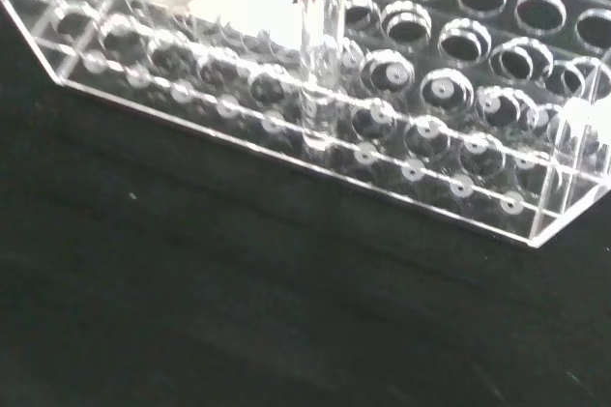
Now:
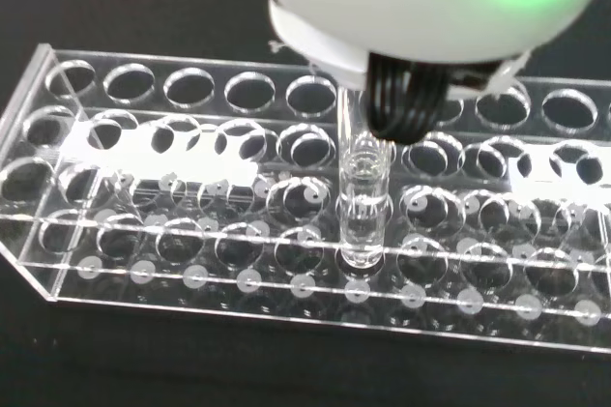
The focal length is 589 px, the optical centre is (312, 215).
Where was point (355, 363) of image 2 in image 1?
[300, 195]
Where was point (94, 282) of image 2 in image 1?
[97, 77]
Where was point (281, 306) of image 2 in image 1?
[253, 137]
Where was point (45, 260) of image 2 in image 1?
[56, 43]
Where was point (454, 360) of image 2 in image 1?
[385, 213]
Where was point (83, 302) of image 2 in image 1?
[85, 91]
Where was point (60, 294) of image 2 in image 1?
[66, 78]
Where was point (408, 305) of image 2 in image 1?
[361, 160]
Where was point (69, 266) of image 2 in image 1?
[75, 53]
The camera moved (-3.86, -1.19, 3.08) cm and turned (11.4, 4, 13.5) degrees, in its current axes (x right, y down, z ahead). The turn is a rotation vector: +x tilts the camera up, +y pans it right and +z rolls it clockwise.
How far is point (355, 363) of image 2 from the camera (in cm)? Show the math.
Same point in image 1: (300, 195)
Lens distortion: small
Without the rotation = (300, 195) rotated by (-11.4, -4, -13.5) degrees = (268, 321)
Disparity in x = 268 − 355 = -87 px
Pixels from centre = 268 − 312 = -44 px
Depth = (focal length × move right − pixels from centre × move ahead) / disparity = (589 × (-3.86) − (-44) × 3.08) / (-87) = (-2273.54 − (-135.52)) / (-87) = -2138.02 / (-87) = 24.6 cm
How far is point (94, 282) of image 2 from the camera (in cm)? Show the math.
Same point in image 1: (97, 77)
Lens distortion: small
Without the rotation = (97, 77) rotated by (-11.4, -4, -13.5) degrees = (41, 252)
Disparity in x = 41 − 94 = -53 px
Pixels from centre = 41 − 312 = -271 px
Depth = (focal length × move right − pixels from centre × move ahead) / disparity = (589 × (-3.86) − (-271) × 3.08) / (-53) = (-2273.54 − (-834.68)) / (-53) = -1438.86 / (-53) = 27.1 cm
